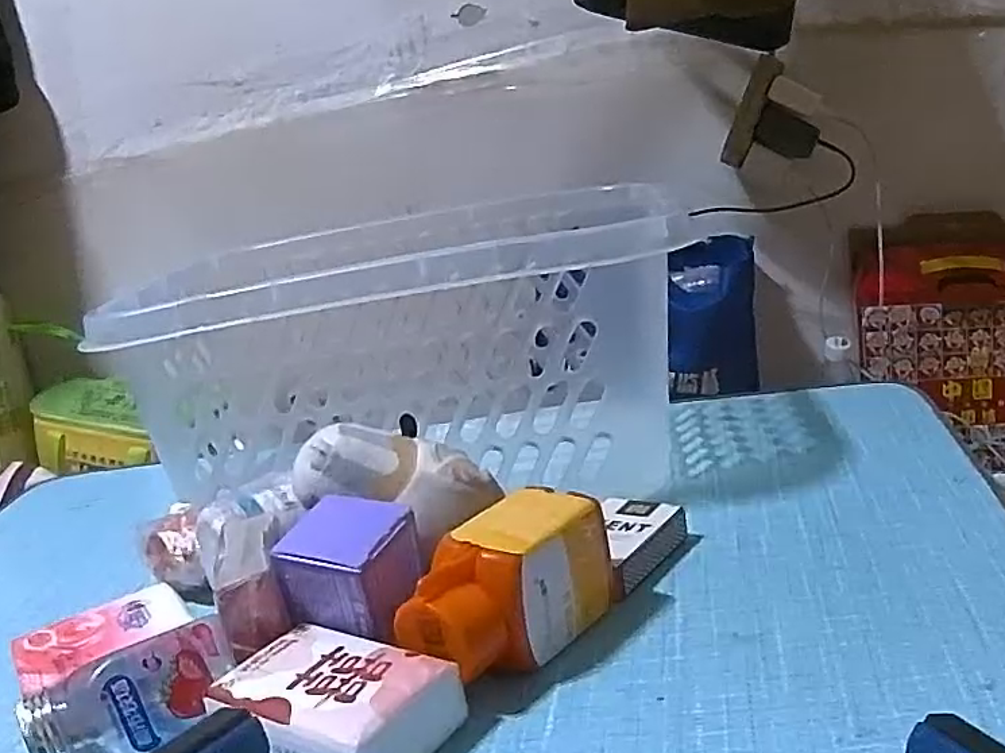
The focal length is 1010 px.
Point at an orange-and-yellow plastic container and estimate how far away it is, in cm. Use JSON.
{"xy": [514, 594], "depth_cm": 32.1}
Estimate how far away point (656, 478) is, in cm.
46.1
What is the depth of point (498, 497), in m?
0.376
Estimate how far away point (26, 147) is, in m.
1.240
